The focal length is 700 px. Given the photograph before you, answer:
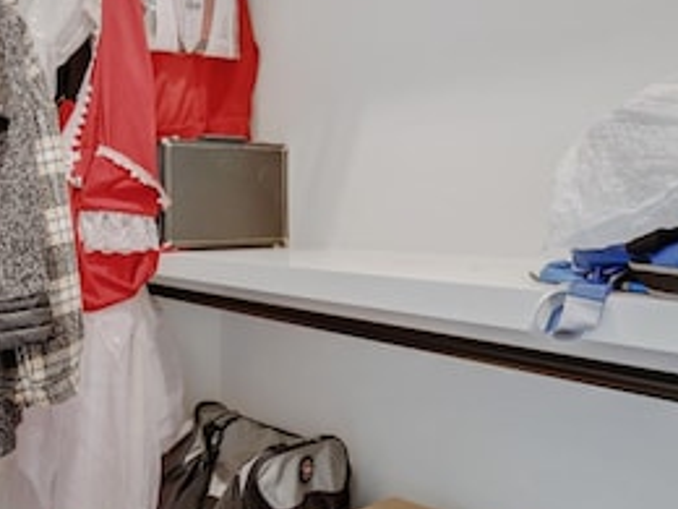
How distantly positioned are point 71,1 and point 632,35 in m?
1.08

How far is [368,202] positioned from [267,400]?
633 mm

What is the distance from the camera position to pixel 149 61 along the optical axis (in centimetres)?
148

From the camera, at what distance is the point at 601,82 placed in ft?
3.78

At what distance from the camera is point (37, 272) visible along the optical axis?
3.79 feet

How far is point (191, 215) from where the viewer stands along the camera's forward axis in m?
1.56

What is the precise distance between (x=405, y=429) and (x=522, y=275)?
0.59 meters

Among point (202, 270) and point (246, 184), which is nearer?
point (202, 270)

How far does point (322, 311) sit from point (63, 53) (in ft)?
2.56

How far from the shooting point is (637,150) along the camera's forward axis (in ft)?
2.44

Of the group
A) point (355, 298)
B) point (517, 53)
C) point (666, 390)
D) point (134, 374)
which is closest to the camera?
point (666, 390)

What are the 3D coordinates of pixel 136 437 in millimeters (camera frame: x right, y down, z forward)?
(-457, 403, 1515)

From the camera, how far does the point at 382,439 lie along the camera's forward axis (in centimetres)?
154

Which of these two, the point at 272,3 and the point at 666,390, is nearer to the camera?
the point at 666,390

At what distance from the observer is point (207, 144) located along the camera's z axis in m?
1.59

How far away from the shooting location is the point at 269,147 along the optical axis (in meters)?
1.69

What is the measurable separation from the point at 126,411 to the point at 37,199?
0.56 metres

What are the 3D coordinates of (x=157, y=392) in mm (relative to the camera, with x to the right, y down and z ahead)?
(-428, 317, 1579)

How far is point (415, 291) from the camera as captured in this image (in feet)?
3.17

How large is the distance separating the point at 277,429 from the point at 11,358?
29.4 inches

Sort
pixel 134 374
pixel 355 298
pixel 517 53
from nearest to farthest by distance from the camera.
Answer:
pixel 355 298 < pixel 517 53 < pixel 134 374

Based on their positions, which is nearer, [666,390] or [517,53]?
[666,390]

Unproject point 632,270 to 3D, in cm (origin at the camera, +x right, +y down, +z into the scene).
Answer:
(30, 1, 78)
